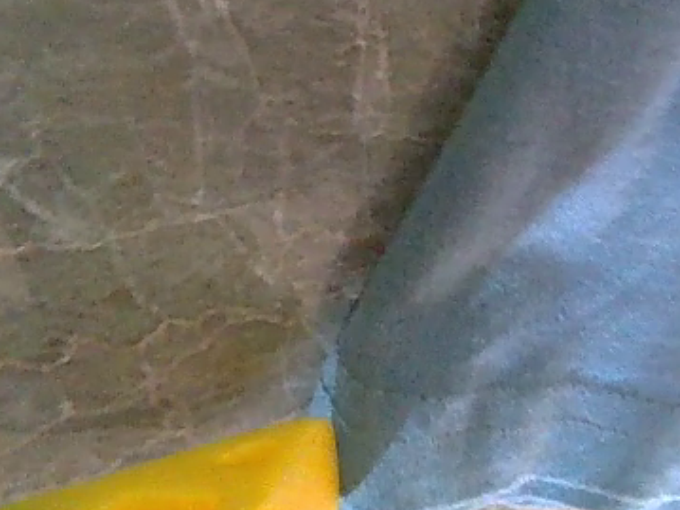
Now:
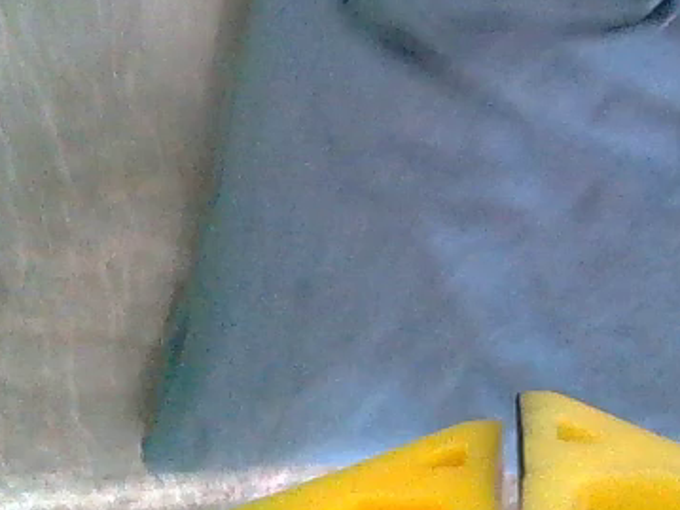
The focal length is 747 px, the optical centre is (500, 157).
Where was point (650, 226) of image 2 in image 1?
out of view
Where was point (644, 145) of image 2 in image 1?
out of view
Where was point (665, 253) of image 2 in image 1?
out of view
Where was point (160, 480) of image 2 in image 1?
out of view
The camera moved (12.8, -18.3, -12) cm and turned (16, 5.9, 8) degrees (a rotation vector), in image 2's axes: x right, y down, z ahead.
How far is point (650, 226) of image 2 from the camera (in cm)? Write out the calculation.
In image 1: out of view, so can't triangulate
Estimated depth ≈ 28.7 cm
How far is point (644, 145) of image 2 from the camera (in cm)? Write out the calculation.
In image 1: out of view, so can't triangulate
Estimated depth ≈ 27.9 cm
